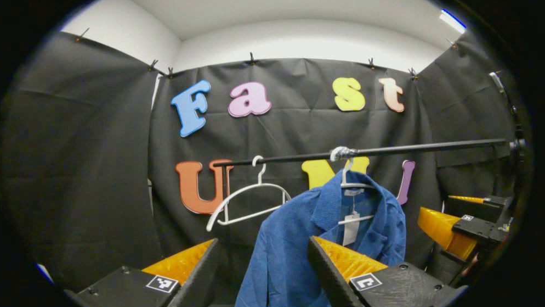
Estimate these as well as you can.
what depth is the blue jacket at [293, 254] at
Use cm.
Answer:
Approximately 29.9 cm.
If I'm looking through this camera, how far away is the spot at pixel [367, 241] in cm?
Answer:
It's about 31.2 cm away.
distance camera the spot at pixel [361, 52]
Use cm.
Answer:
The camera is 150.6 cm from the spot at pixel [361, 52].
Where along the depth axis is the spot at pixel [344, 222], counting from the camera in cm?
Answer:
The camera is 34.4 cm from the spot at pixel [344, 222].
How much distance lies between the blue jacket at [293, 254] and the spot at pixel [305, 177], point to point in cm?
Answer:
roughly 47.7 cm
